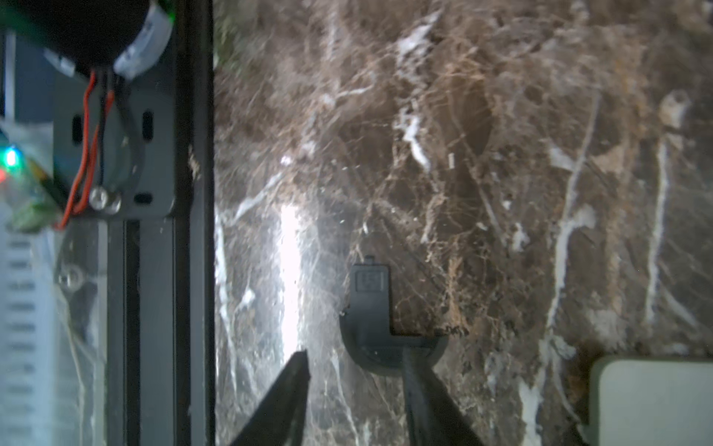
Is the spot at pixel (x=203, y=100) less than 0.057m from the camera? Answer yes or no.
No.

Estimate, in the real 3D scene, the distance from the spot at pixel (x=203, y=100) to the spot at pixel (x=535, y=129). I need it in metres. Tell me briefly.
Best guess: 0.174m.

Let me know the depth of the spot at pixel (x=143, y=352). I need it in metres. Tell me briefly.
Estimated at 0.138m.

